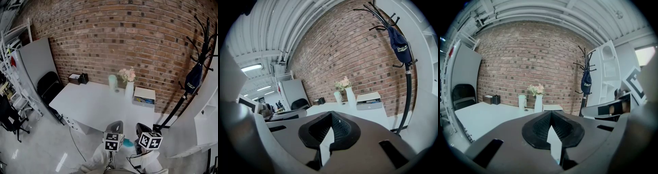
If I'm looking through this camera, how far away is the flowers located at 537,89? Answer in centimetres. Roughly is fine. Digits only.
53
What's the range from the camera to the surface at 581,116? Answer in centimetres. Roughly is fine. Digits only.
58
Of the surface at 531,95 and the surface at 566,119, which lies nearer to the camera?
surface at 566,119
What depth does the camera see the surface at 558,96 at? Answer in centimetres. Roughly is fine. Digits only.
77
